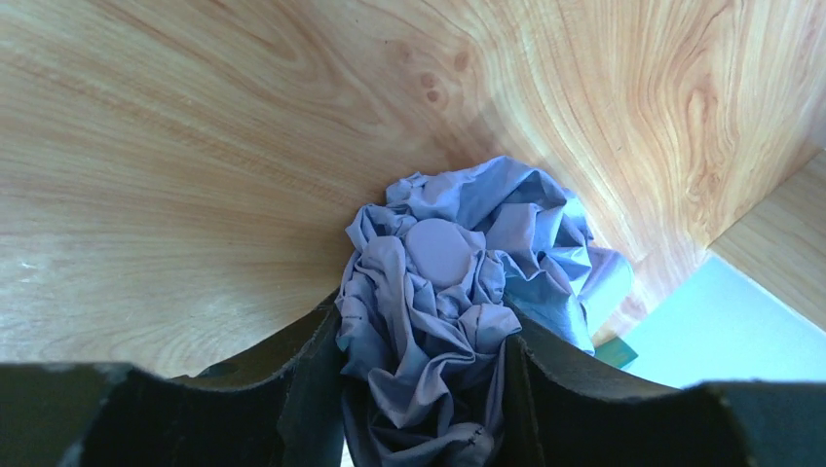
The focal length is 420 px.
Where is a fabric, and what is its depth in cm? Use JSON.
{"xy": [477, 235], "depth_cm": 11.8}
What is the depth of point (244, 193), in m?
0.099
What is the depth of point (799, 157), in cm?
49.5
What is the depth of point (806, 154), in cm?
51.0
